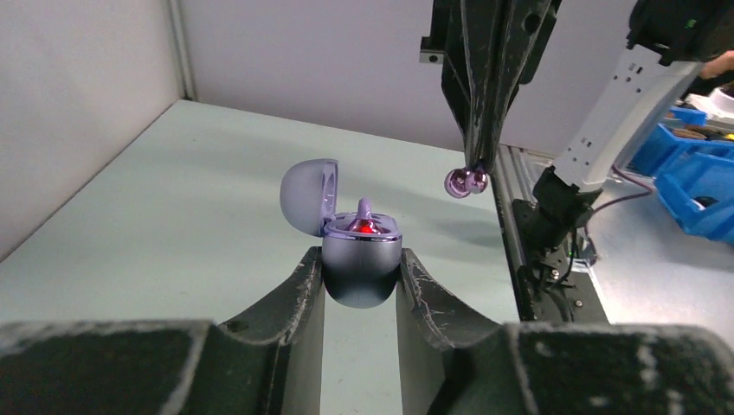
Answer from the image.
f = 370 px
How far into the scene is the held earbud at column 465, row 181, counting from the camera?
It's roughly 21.8 cm from the lens.
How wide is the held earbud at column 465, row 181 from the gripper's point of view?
Somewhere near 1.7 cm.
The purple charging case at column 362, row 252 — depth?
The purple charging case at column 362, row 252 sits about 11.7 cm away.
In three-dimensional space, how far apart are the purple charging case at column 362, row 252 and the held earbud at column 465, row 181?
Roughly 12.0 cm in a straight line.
